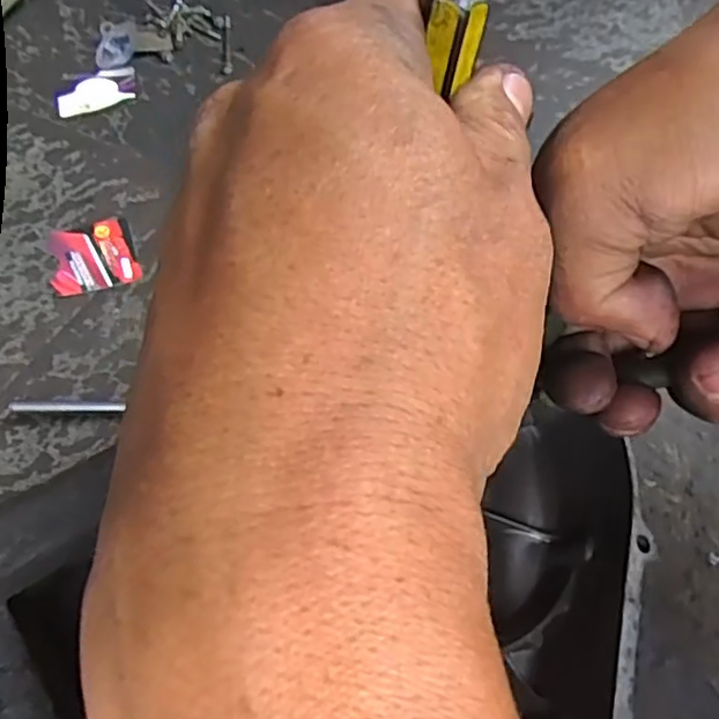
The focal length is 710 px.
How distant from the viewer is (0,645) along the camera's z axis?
0.277 m

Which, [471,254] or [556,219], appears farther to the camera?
[556,219]

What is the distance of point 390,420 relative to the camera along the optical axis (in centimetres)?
8.8

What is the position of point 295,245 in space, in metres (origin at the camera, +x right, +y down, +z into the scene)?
(-0.009, -0.016, 0.101)

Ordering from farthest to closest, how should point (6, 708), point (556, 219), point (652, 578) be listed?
point (652, 578) → point (6, 708) → point (556, 219)

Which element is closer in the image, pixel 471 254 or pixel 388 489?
pixel 388 489

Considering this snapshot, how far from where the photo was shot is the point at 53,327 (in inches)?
20.01

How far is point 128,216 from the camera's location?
0.569 metres

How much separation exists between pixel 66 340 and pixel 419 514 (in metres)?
0.471

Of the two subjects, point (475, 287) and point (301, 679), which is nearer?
point (301, 679)

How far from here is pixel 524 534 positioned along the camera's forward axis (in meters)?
0.301

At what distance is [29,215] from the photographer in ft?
1.866

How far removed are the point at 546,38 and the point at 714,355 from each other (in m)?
0.607

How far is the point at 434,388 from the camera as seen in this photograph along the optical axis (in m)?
0.094

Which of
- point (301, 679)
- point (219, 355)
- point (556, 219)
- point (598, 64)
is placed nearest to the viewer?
point (301, 679)

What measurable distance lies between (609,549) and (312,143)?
0.221m

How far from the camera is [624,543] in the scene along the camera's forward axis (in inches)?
10.61

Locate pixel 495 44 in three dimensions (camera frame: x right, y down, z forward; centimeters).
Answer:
(13.3, -30.9, 69.8)

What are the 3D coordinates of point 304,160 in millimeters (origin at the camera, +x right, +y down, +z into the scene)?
(-8, -30, 107)

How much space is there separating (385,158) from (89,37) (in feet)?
2.337

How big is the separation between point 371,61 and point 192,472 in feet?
0.242

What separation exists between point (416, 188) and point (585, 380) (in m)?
0.124

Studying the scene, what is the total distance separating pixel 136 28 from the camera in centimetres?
69.3
